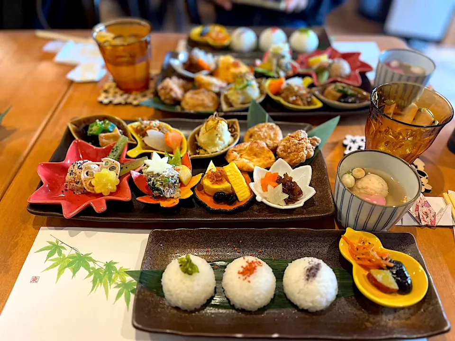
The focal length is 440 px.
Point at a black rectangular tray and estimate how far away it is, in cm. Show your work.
Location: (190, 206)
Edge pixels: (29, 203), (330, 189)
Size in pixels = sqrt((330 - 29)^2 + (203 - 189)^2) = 301 px
True size ≈ 31.9 cm
Distance = focal length * true size / size in pixels = 440 * 31.9 / 301 = 46.6 cm
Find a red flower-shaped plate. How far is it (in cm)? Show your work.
Location: (68, 196)
Edge pixels: (28, 198), (129, 174)
Size in pixels = sqrt((129 - 28)^2 + (198 - 174)^2) = 104 px
True size ≈ 11.3 cm
Distance = focal length * true size / size in pixels = 440 * 11.3 / 104 = 47.8 cm
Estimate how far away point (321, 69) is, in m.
0.673
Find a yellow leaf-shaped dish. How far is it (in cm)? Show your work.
Location: (395, 255)
Edge pixels: (340, 240), (421, 299)
Size in pixels = sqrt((421 - 340)^2 + (299 - 240)^2) = 100 px
True size ≈ 9.1 cm
Distance = focal length * true size / size in pixels = 440 * 9.1 / 100 = 40.0 cm
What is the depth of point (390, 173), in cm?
45.7
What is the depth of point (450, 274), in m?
0.423
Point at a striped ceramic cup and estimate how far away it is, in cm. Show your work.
Location: (366, 209)
Edge pixels: (340, 225), (404, 161)
Size in pixels = sqrt((404 - 340)^2 + (225 - 161)^2) = 91 px
True size ≈ 9.0 cm
Distance = focal length * true size / size in pixels = 440 * 9.0 / 91 = 43.5 cm
